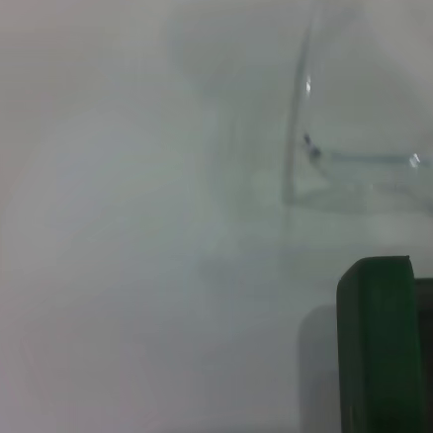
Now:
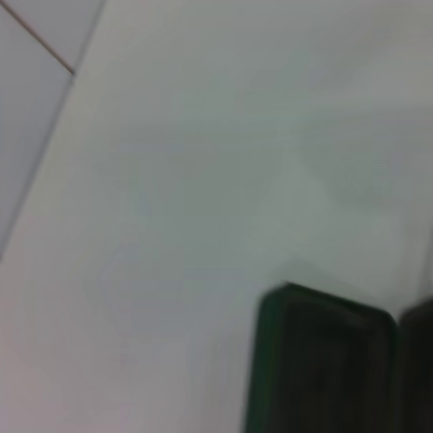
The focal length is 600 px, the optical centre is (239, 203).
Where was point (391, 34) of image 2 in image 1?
out of view
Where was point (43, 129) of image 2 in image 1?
out of view
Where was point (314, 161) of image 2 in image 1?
out of view
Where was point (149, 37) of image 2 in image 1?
out of view
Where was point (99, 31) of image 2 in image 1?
out of view
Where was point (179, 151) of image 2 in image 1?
out of view
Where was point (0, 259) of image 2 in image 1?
out of view
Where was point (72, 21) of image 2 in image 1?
out of view
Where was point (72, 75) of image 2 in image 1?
out of view
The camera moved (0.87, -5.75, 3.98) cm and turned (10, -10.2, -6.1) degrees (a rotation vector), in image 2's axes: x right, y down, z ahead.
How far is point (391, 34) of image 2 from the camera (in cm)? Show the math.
Same point in image 1: out of view, so can't triangulate
Depth by eye ≈ 34.7 cm
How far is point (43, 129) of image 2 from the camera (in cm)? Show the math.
Same point in image 1: out of view, so can't triangulate
Depth by eye ≈ 40.9 cm
